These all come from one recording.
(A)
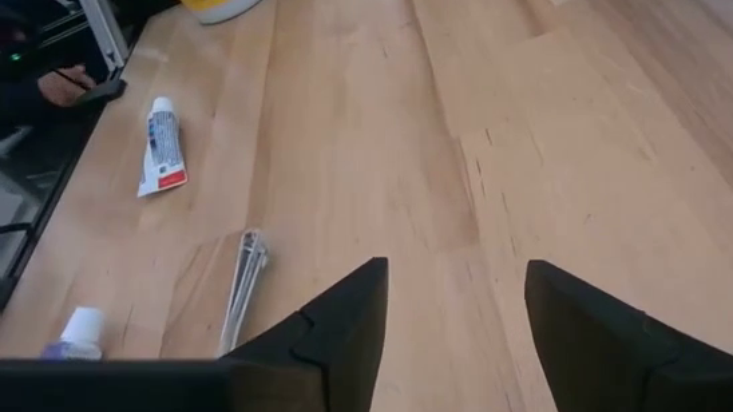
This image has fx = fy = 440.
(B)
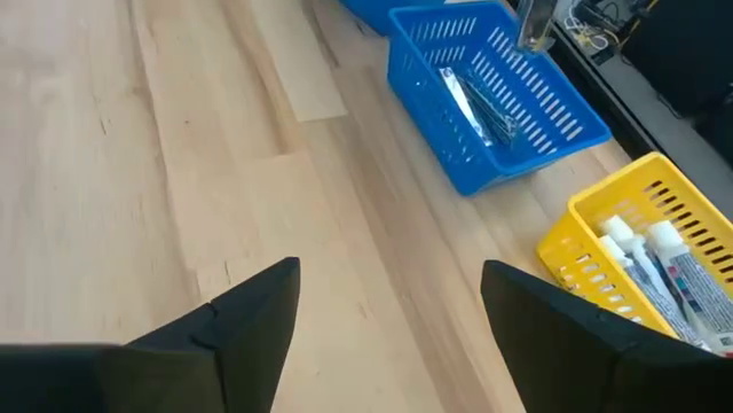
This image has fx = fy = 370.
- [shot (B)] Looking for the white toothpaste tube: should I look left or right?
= right
